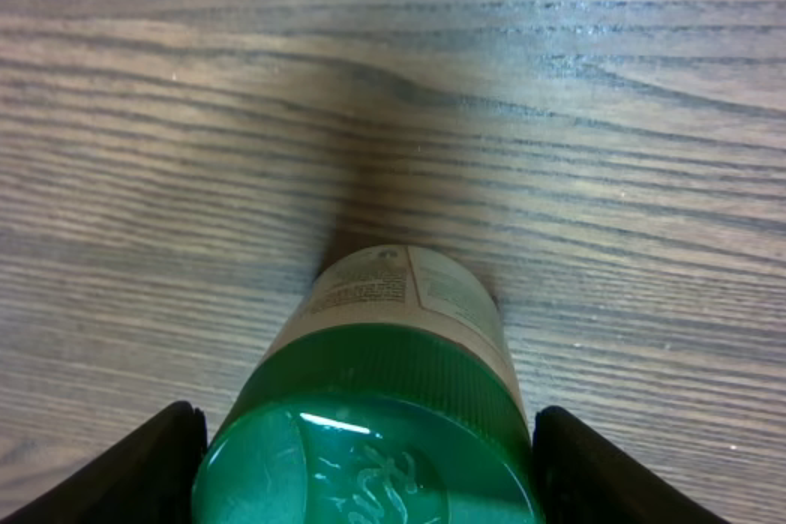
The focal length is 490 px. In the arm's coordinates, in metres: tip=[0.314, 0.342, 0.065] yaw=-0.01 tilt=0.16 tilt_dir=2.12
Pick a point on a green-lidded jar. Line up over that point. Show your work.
Green-lidded jar: at (372, 436)
Spot straight below the gripper: (378, 430)
Gap right in the image ≈ 0.001 m
Gap up in the image ≈ 0.011 m
Image right, in the arm's axes = (cos(yaw), sin(yaw)) = (cos(-0.01), sin(-0.01)) = (1.000, -0.010)
Image up, in the arm's axes = (-sin(yaw), cos(yaw)) = (0.010, 1.000)
Move = gap right × image right + gap up × image up = 0.001 × (1.000, -0.010) + 0.011 × (0.010, 1.000) = (0.001, 0.011) m
Goal = tip + move = (0.314, 0.342) + (0.001, 0.011) = (0.315, 0.353) m
Distance to move = √(0.001² + 0.011²) = 0.011 m
Lined up before moving (within 0.02 m)? 0.011 < 0.02, so yes
